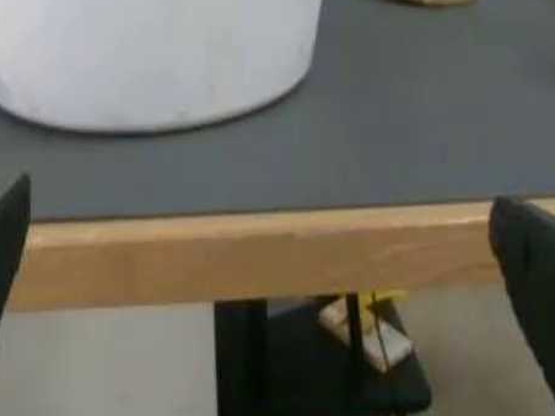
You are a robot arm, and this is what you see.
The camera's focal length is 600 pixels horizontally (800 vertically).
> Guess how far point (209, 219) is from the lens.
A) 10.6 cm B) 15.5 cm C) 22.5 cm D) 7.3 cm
C
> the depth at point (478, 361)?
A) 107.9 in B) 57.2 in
B
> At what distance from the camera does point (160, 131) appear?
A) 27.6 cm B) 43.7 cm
A
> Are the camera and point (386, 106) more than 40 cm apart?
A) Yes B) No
B
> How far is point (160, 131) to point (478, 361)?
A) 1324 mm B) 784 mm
A
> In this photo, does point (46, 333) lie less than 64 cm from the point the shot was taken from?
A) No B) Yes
A
